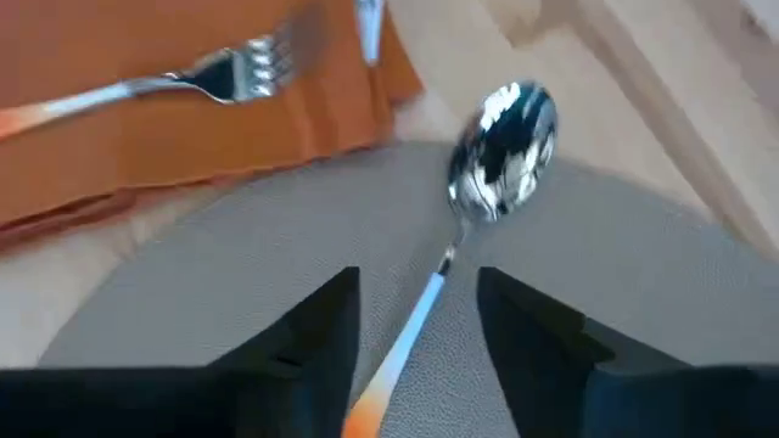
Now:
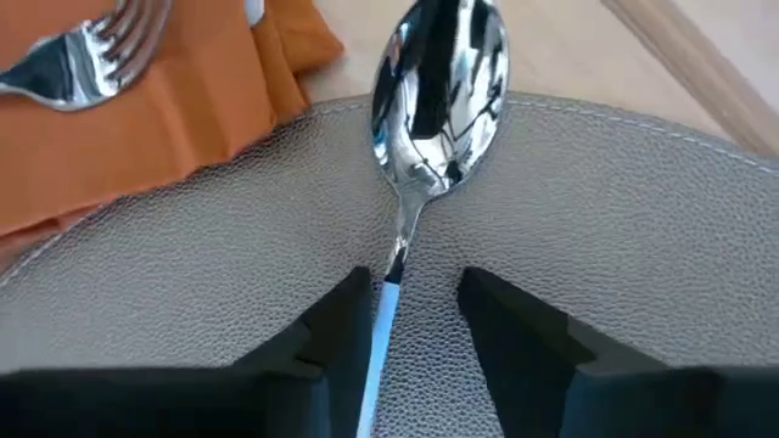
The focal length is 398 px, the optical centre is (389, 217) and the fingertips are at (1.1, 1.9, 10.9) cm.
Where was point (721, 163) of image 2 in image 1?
[698, 234]
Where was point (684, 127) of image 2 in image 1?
[675, 204]
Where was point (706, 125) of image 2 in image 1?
[691, 206]
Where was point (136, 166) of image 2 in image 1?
[269, 150]
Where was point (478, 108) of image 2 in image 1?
[527, 170]
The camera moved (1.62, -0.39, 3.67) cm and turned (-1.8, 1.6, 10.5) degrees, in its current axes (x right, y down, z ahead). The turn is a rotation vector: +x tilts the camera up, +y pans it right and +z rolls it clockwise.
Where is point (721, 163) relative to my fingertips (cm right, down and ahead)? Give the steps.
Match in image 1: (698, 234)
Lens distortion: small
With the camera's turn undone = (698, 234) rotated by (1.8, -1.6, -10.5) degrees = (678, 167)
Disparity in x = 678 − 721 = -43 px
Pixels from centre = 678 − 389 = 289 px
Depth = (focal length × move right − pixels from centre × move ahead) ÷ disparity = (398 × 1.62 − 289 × 3.67) ÷ (-43) = (644.76 − 1060.63) ÷ (-43) = -415.87 ÷ (-43) = 9.7 cm
Right of the camera ≈ 8.2 cm
Down from the camera ≈ -1.3 cm
Offset = (right, down, depth) − fingertips = (8.2, -1.3, 9.7) − (1.1, 1.9, 10.9) = (7.1, -3.2, -1.2) cm
If I closed now, would that point be between the fingertips? no
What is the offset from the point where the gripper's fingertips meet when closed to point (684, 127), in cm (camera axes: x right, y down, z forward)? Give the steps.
Match in image 1: (675, 204)
Lens distortion: small
With the camera's turn undone = (675, 204) rotated by (1.8, -1.6, -10.5) degrees = (651, 142)
Disparity in x = 651 − 684 = -33 px
Pixels from centre = 651 − 389 = 262 px
Depth = (focal length × move right − pixels from centre × move ahead) ÷ disparity = (398 × 1.62 − 262 × 3.67) ÷ (-33) = (644.76 − 961.54) ÷ (-33) = -316.78 ÷ (-33) = 9.6 cm
Right of the camera = (x − centre x) × depth ÷ focal length = (684 − 389) × 9.6 ÷ 398 = 7.1 cm
Down from the camera = (y − centre y) × depth ÷ focal length = (127 − 217) × 9.6 ÷ 398 = -2.2 cm
Offset = (right, down, depth) − fingertips = (7.1, -2.2, 9.6) − (1.1, 1.9, 10.9) = (6.0, -4.1, -1.3) cm
If I closed now, would that point be between the fingertips? no
